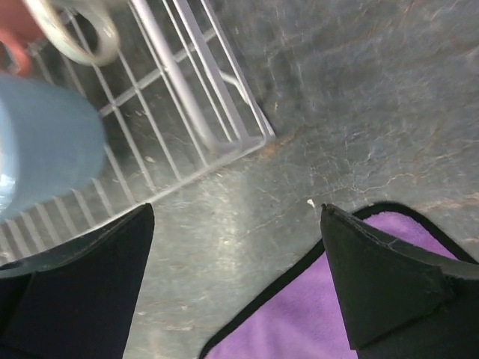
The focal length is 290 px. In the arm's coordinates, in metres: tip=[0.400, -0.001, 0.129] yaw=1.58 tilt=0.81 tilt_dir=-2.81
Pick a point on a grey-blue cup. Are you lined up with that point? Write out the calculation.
Grey-blue cup: pixel (52, 132)
Where the gripper would land if it went straight down: (277, 183)
Offset right in the image ≈ -0.138 m
Offset up in the image ≈ 0.043 m
Image right, in the arm's axes = (cos(yaw), sin(yaw)) = (cos(1.58), sin(1.58)) = (-0.009, 1.000)
Image up, in the arm's axes = (-sin(yaw), cos(yaw)) = (-1.000, -0.009)
Move = offset right × image right + offset up × image up = -0.138 × (-0.009, 1.000) + 0.043 × (-1.000, -0.009) = (-0.042, -0.138) m
Goal = tip + move = (0.400, -0.001) + (-0.042, -0.138) = (0.358, -0.139) m
Length of the move = √((-0.042)² + (-0.138)²) = 0.144 m
Lined up (within 0.02 m)? 0.144 ≥ 0.02, so no
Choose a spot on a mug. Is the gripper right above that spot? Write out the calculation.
Mug: pixel (20, 30)
Where the gripper would land if it went straight down: (277, 183)
Offset right in the image ≈ -0.194 m
Offset up in the image ≈ 0.126 m
Image right, in the arm's axes = (cos(yaw), sin(yaw)) = (cos(1.58), sin(1.58)) = (-0.009, 1.000)
Image up, in the arm's axes = (-sin(yaw), cos(yaw)) = (-1.000, -0.009)
Move = offset right × image right + offset up × image up = -0.194 × (-0.009, 1.000) + 0.126 × (-1.000, -0.009) = (-0.124, -0.195) m
Goal = tip + move = (0.400, -0.001) + (-0.124, -0.195) = (0.276, -0.196) m
Length of the move = √((-0.124)² + (-0.195)²) = 0.231 m
Lined up (within 0.02 m)? 0.231 ≥ 0.02, so no
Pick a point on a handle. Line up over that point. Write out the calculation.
Handle: pixel (43, 13)
Where the gripper would land if it went straight down: (277, 183)
Offset right in the image ≈ -0.115 m
Offset up in the image ≈ 0.111 m
Image right, in the arm's axes = (cos(yaw), sin(yaw)) = (cos(1.58), sin(1.58)) = (-0.009, 1.000)
Image up, in the arm's axes = (-sin(yaw), cos(yaw)) = (-1.000, -0.009)
Move = offset right × image right + offset up × image up = -0.115 × (-0.009, 1.000) + 0.111 × (-1.000, -0.009) = (-0.110, -0.116) m
Goal = tip + move = (0.400, -0.001) + (-0.110, -0.116) = (0.290, -0.117) m
Length of the move = √((-0.110)² + (-0.116)²) = 0.160 m
Lined up already (within 0.02 m)? 0.160 ≥ 0.02, so no
